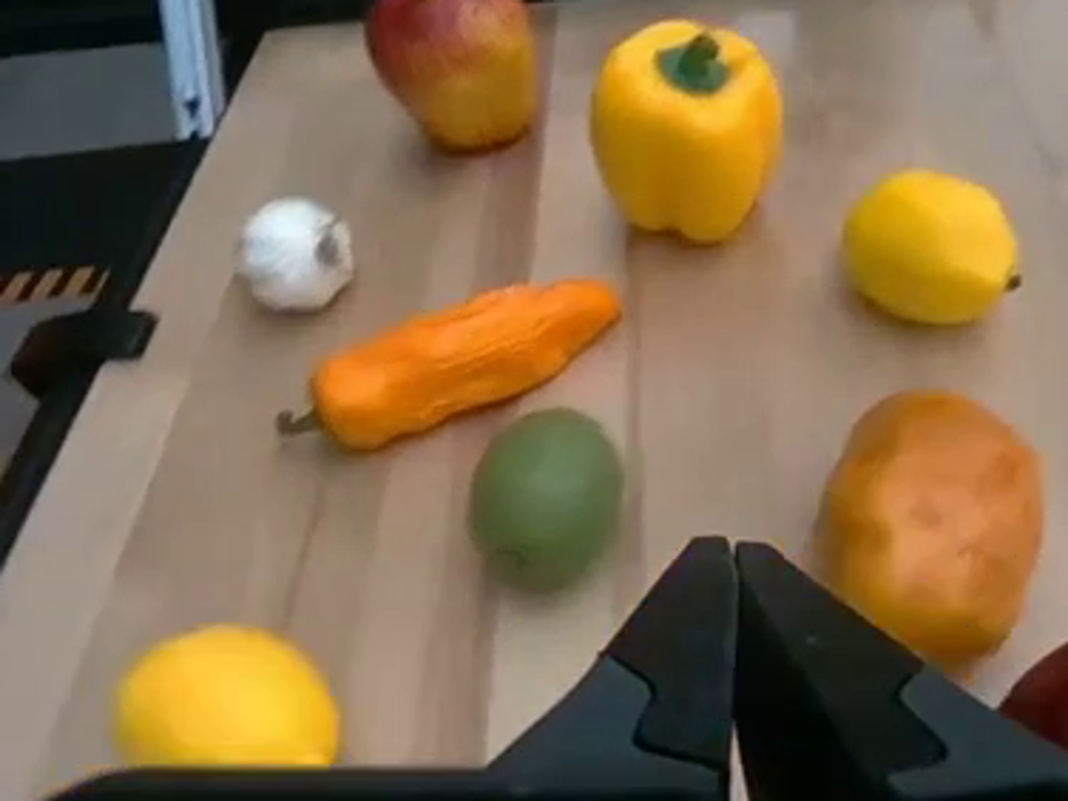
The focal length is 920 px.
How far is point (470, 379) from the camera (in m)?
0.339
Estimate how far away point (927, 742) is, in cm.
6.1
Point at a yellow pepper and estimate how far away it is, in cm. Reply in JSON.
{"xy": [688, 89], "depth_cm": 34.6}
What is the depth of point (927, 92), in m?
0.456
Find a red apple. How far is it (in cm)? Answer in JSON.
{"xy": [450, 32], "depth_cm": 40.1}
